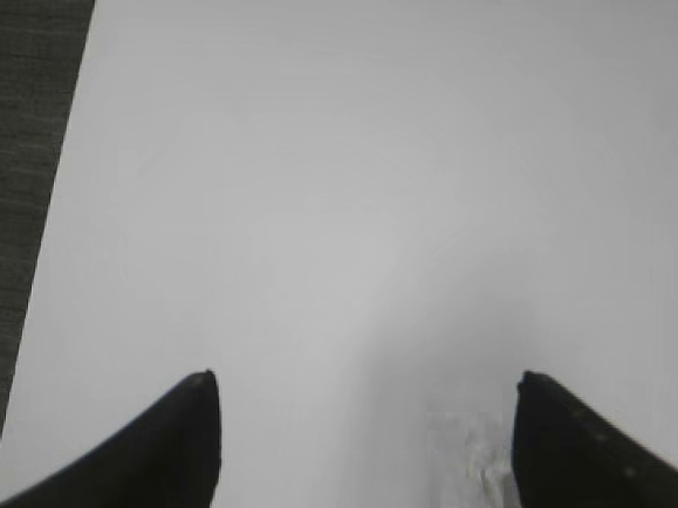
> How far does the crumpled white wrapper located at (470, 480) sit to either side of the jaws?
Right 68 millimeters
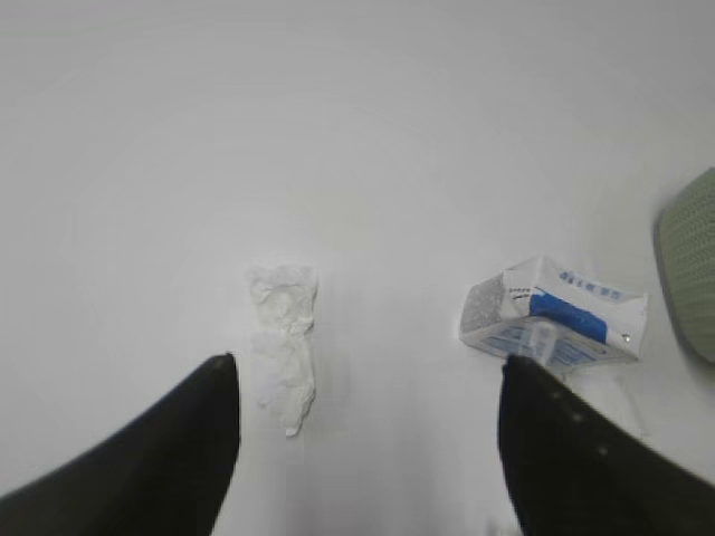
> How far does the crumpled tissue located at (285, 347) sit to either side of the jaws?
Left 50 millimeters
